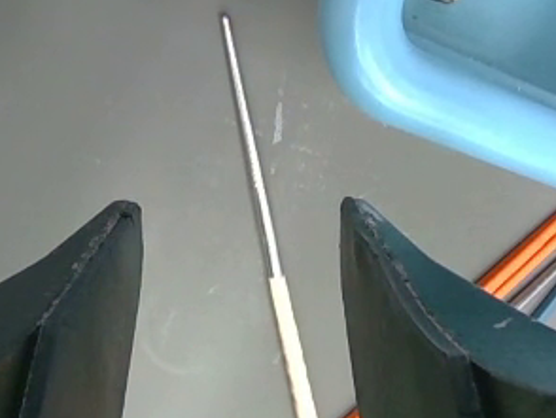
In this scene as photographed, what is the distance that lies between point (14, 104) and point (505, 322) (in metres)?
0.197

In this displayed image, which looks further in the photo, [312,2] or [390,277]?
[312,2]

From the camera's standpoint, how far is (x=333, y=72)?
184 millimetres

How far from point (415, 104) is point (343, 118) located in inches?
3.79

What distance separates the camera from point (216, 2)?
25.3 cm

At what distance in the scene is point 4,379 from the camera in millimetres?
68

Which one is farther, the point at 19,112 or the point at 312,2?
the point at 312,2

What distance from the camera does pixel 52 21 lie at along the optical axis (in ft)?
0.775

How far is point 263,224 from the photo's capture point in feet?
0.947

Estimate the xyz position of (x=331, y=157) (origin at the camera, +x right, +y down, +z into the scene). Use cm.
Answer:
(2.1, -2.0, 28.9)

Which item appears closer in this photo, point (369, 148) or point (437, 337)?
point (437, 337)

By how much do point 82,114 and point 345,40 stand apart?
112mm

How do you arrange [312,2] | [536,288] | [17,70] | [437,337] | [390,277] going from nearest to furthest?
[437,337] → [390,277] → [17,70] → [312,2] → [536,288]

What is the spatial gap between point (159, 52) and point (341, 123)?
0.077m

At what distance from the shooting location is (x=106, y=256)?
11.3 cm

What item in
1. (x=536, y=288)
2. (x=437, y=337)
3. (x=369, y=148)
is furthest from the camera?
(x=536, y=288)

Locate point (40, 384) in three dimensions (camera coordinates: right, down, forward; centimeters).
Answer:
(-2.5, 1.8, 7.9)

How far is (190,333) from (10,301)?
205 millimetres

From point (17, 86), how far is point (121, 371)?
14.4 centimetres

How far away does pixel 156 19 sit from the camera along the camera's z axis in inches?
9.75

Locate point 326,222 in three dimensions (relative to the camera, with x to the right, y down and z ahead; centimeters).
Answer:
(1.9, 0.5, 29.8)

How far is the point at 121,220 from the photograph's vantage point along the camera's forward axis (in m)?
0.131

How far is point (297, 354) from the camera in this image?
31.4cm
